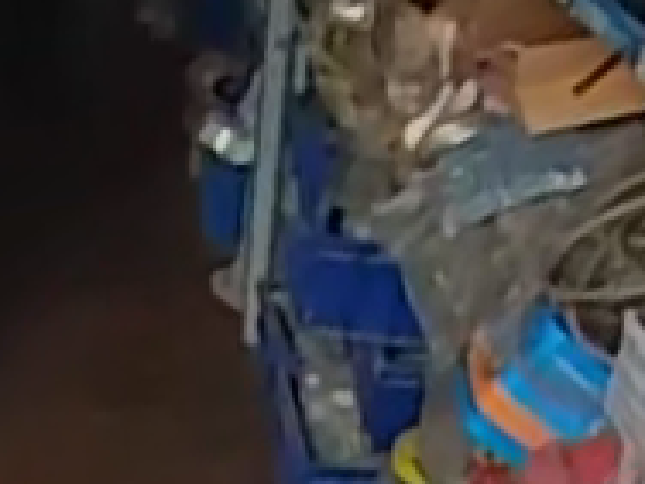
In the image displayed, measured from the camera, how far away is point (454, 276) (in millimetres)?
1524

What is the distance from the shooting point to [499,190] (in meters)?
1.532

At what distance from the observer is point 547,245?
4.810 feet

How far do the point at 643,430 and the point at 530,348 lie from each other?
26.5 cm

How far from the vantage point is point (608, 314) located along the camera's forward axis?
51.96 inches

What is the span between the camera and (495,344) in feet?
4.724

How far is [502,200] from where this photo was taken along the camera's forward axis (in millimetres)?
1527

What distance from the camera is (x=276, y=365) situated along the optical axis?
2394 mm

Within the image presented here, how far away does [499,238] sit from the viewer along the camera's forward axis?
1506mm

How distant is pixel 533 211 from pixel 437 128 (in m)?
0.162

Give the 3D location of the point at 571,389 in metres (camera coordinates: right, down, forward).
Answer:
(0.171, 0.101, 1.346)

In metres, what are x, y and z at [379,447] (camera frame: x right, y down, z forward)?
(0.063, 0.227, 2.174)

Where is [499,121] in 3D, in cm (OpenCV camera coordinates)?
(14.2, -9.7, 158.3)

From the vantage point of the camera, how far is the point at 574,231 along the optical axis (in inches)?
56.98

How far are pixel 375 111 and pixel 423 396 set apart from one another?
1.017ft

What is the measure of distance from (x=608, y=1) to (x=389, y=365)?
2.972 ft
